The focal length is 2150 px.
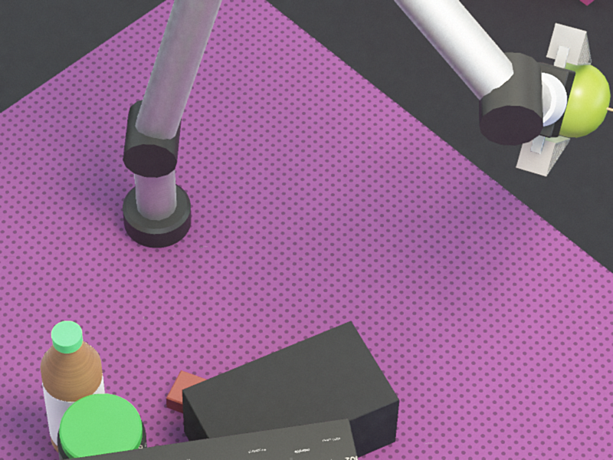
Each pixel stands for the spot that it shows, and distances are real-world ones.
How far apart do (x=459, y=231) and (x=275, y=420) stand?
1.249 feet

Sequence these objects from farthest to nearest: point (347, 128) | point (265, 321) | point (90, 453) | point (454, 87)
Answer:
1. point (454, 87)
2. point (347, 128)
3. point (265, 321)
4. point (90, 453)

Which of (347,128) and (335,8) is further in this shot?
(335,8)

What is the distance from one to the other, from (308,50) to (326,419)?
582mm

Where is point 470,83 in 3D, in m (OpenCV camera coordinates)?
(0.151, -0.134, 1.981)

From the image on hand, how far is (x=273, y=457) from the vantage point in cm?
206.7

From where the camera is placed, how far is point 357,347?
2.26m

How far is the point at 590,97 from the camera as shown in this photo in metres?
2.23

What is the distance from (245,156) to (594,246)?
111.4cm

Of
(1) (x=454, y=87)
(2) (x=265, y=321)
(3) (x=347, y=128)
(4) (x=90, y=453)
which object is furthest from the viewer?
(1) (x=454, y=87)

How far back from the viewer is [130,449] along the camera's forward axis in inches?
84.01

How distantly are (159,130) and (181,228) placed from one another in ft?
0.56

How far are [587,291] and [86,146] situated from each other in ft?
1.99

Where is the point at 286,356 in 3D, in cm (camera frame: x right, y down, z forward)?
(-2.1, 13.2, 225.6)

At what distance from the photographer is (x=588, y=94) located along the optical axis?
7.312ft

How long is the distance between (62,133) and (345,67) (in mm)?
352

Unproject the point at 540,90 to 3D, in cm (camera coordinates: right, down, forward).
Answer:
(21.6, -12.9, 198.5)

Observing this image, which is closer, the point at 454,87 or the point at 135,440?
the point at 135,440

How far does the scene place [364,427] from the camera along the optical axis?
7.340ft

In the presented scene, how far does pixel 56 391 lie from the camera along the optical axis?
7.126 ft

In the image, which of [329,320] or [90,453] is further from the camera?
[329,320]

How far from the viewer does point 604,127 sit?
3.64m

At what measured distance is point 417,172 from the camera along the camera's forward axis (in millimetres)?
2513
